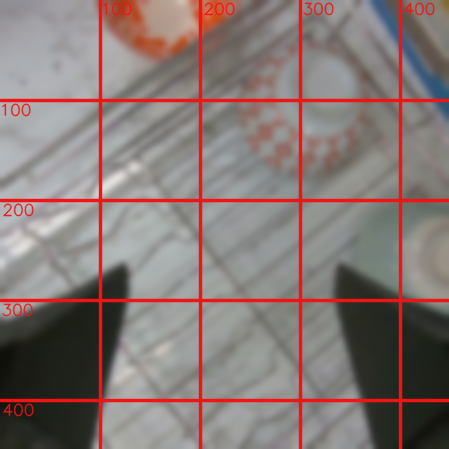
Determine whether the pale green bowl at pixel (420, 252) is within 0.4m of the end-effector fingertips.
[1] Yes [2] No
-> 1
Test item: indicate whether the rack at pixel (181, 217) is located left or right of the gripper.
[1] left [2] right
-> 1
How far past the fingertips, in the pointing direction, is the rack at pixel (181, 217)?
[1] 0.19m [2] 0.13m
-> 2
